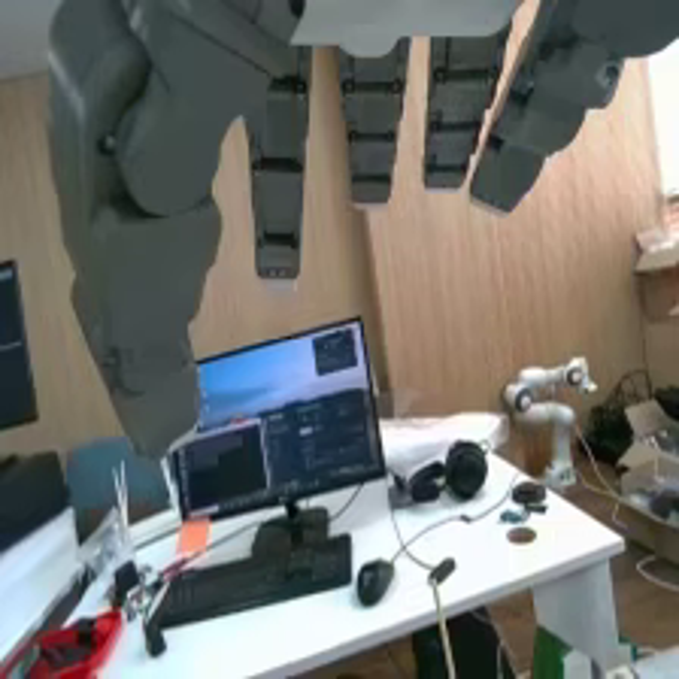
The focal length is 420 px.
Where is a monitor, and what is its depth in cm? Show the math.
Position in the image: (286, 419)
Endpoints: (198, 434), (371, 403)
Span in the image = sqrt((371 - 198)^2 + (434 - 403)^2) = 176 px
True span: about 45.2 cm
Distance = focal length * true span / span in the image = 420 * 45.2 / 176 = 107.9 cm
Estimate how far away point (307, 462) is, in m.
1.059
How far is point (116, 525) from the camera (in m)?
1.088
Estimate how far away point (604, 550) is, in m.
0.767
